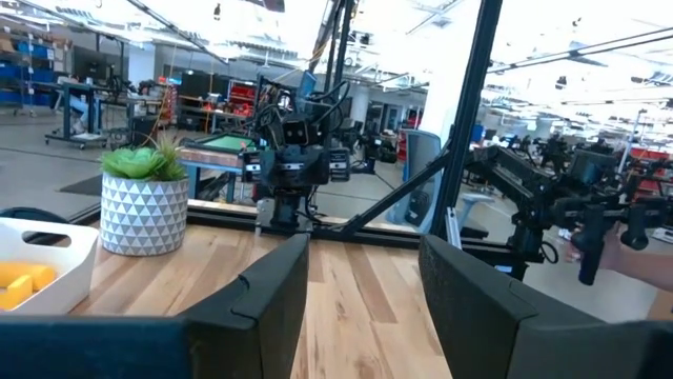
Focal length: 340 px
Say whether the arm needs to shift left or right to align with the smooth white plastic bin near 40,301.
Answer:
Left.
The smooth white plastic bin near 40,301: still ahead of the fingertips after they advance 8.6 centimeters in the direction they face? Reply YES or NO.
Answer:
YES.
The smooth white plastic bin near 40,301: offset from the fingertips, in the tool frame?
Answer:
Left by 31.1 centimeters, then down by 16.3 centimeters, then forward by 18.4 centimeters.
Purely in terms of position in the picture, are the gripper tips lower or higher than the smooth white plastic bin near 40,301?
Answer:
Higher.
